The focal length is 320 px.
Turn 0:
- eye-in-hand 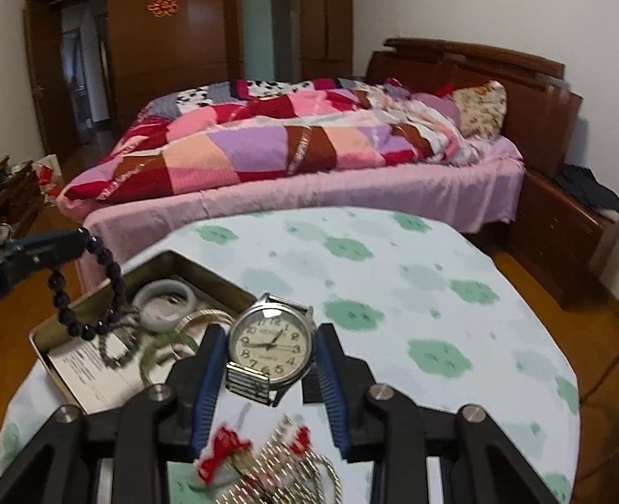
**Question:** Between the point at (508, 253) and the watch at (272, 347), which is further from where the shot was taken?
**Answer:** the point at (508, 253)

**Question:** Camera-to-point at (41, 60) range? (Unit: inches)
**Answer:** about 75.0 inches

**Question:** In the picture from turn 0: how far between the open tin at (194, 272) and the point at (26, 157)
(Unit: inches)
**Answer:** about 118.4 inches

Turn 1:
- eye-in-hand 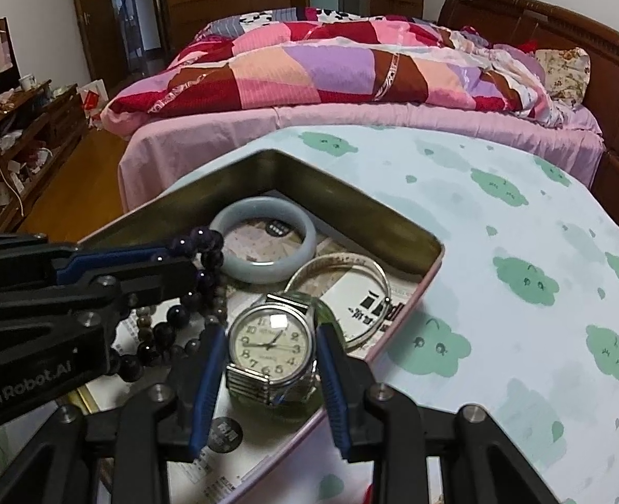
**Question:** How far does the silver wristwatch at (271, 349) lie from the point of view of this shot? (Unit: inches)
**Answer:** about 4.6 inches

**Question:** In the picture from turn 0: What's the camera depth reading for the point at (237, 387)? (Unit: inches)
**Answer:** about 4.4 inches

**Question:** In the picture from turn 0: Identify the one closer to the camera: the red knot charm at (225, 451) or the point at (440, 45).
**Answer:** the red knot charm at (225, 451)

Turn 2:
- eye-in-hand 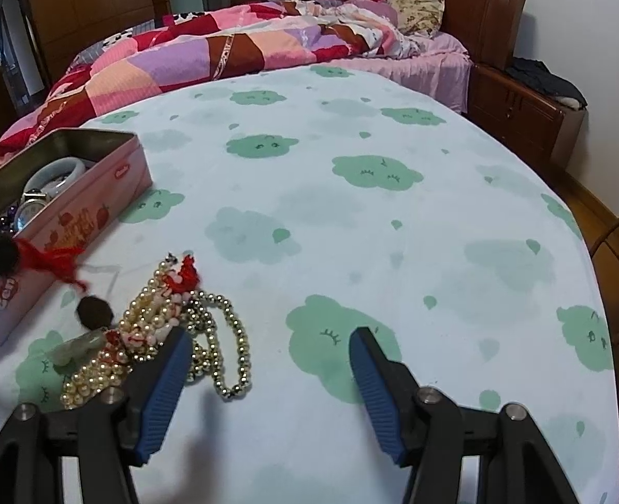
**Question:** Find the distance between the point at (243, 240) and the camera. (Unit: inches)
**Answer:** about 7.6 inches

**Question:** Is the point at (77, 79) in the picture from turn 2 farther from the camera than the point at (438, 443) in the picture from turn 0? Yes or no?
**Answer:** yes

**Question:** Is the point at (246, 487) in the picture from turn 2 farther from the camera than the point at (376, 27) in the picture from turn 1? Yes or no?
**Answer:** no

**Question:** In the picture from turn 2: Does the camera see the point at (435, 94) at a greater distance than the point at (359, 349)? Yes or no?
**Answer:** yes

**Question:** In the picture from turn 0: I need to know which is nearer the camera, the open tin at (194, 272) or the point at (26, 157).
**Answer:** the open tin at (194, 272)

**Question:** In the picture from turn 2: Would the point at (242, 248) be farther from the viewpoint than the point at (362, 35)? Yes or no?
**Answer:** no

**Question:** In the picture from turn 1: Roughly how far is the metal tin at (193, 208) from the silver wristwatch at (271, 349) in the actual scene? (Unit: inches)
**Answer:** about 4.9 inches

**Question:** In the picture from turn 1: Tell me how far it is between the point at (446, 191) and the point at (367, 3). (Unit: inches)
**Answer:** about 127.3 inches

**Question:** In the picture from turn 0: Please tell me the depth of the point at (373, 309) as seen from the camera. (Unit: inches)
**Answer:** about 13.8 inches

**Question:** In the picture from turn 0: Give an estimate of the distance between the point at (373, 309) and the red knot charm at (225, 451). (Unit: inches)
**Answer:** about 8.6 inches

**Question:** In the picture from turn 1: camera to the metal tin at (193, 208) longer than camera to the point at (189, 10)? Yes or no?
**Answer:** no

